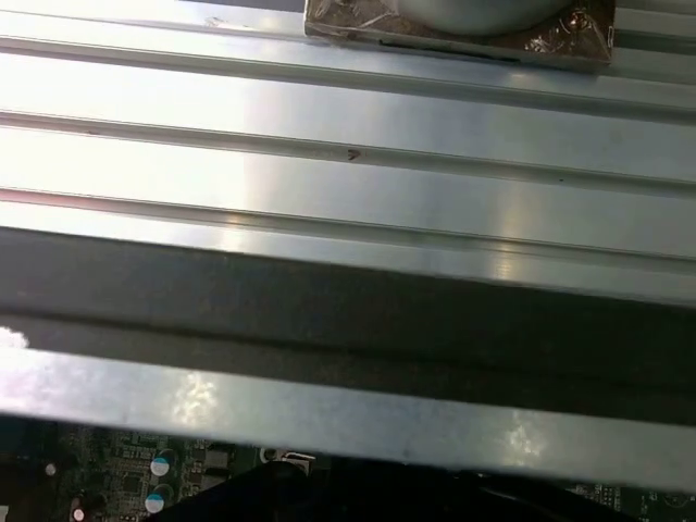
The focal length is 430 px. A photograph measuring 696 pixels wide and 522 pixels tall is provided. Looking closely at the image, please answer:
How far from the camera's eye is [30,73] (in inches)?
8.58

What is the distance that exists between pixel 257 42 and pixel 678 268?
252mm

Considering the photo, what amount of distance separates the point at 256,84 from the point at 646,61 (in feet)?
0.694

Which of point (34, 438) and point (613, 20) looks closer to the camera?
point (34, 438)

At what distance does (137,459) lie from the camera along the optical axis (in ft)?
0.617

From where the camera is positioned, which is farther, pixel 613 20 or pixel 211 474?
pixel 613 20

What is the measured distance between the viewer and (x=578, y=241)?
0.729 feet

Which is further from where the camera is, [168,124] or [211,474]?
[168,124]

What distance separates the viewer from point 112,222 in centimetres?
21.9

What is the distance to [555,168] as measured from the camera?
225 mm

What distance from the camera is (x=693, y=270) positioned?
21.9 centimetres

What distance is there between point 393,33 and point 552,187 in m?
0.116

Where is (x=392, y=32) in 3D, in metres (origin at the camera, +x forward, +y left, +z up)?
(0.221, -0.024, 0.121)

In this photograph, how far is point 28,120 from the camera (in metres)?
0.215

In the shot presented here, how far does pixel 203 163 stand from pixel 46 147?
0.078 metres

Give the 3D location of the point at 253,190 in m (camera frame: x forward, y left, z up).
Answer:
(0.223, 0.048, 0.040)

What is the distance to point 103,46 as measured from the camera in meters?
0.224

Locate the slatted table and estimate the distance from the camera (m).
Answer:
(348,163), 0.227 m
